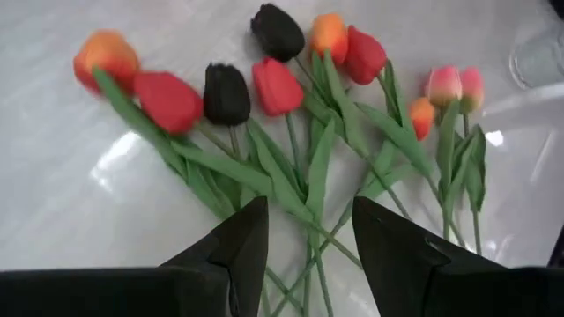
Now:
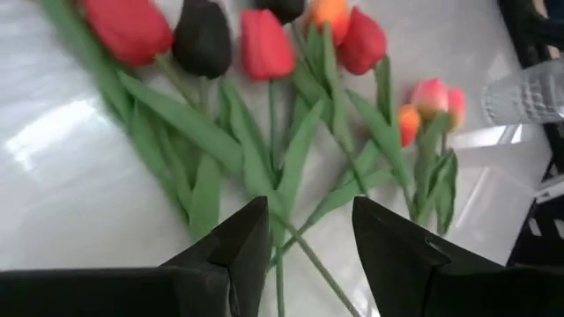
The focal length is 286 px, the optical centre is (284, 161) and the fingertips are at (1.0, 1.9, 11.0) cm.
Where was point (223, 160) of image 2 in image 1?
[257, 188]
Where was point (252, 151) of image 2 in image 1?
[280, 175]
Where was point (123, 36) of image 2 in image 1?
[169, 117]
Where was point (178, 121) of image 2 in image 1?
[218, 168]
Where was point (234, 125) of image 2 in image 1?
[261, 158]
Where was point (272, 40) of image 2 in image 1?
[279, 84]
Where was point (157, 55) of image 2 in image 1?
[194, 121]
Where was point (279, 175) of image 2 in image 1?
[306, 190]
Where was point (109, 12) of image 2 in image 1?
[157, 104]
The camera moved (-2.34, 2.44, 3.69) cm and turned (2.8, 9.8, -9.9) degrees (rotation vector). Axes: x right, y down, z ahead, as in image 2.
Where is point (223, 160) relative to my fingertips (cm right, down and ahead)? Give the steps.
In image 1: (257, 188)
Lens distortion: small
With the camera's turn undone = (257, 188) rotated by (-2.8, -9.8, 9.9) degrees = (201, 194)
Parallax in y = 194 - 160 = 34 px
Pixels from centre = 194 - 161 = 33 px
Depth = (focal length · move down - pixels from centre · move ahead) / parallax = (286 · 2.44 - 33 · 3.69) / 34 = (697.84 - 121.77) / 34 = 576.07 / 34 = 16.9 cm
Right of the camera = (x - centre x) · depth / focal length = (223 - 284) · 16.9 / 286 = -3.6 cm
Down from the camera = (y - centre y) · depth / focal length = (160 - 161) · 16.9 / 286 = -0.1 cm
From the fingertips = (right, down, depth) - fingertips = (-3.6, -0.1, 16.9) - (1.0, 1.9, 11.0) = (-4.6, -2.0, 5.9) cm
Between the fingers? no
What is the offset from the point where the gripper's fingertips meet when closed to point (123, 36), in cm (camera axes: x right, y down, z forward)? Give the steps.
In image 1: (169, 117)
Lens distortion: small
With the camera's turn undone = (169, 117) rotated by (-2.8, -9.8, 9.9) degrees = (118, 103)
Parallax in y = 103 - 36 = 67 px
Pixels from centre = 103 - 161 = -58 px
Depth = (focal length · move down - pixels from centre · move ahead) / parallax = (286 · 2.44 - (-58) · 3.69) / 67 = (697.84 - (-214.02)) / 67 = 911.86 / 67 = 13.6 cm
Right of the camera ≈ -7.8 cm
Down from the camera ≈ -6.0 cm
From the fingertips = (right, down, depth) - fingertips = (-7.8, -6.0, 13.6) - (1.0, 1.9, 11.0) = (-8.8, -7.9, 2.6) cm
Between the fingers? no
